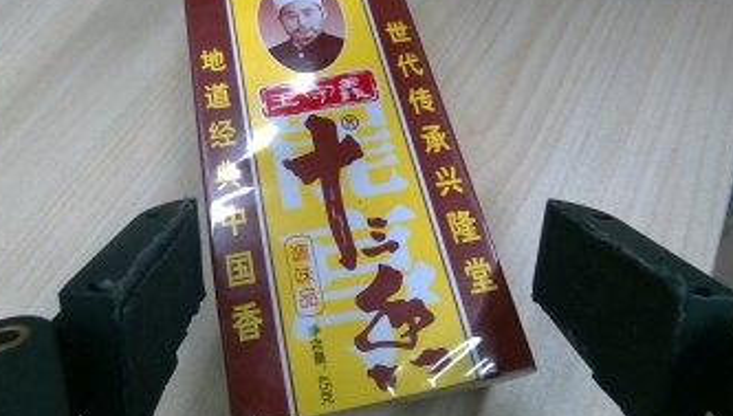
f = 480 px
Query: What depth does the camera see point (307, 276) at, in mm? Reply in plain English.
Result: By my estimate, point (307, 276) is 96 mm from the camera.
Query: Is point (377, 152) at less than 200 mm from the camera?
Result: yes
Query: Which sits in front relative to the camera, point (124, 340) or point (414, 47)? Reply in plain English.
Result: Of point (124, 340) and point (414, 47), the lower depth value goes to point (124, 340).
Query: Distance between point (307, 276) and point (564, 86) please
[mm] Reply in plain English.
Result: The Euclidean distance from point (307, 276) to point (564, 86) measures 104 mm.
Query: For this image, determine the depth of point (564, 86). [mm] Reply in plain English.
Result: The distance between the lens and point (564, 86) is 150 mm.
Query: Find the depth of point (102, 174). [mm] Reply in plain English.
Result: In this image, the depth of point (102, 174) is roughly 126 mm.
